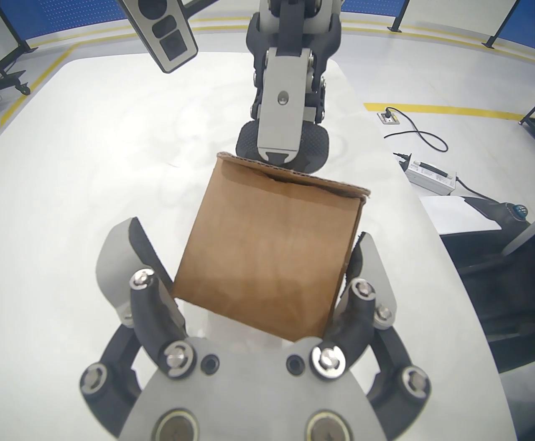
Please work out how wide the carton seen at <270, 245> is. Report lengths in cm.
8.4cm.
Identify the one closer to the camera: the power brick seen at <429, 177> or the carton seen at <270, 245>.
The carton.
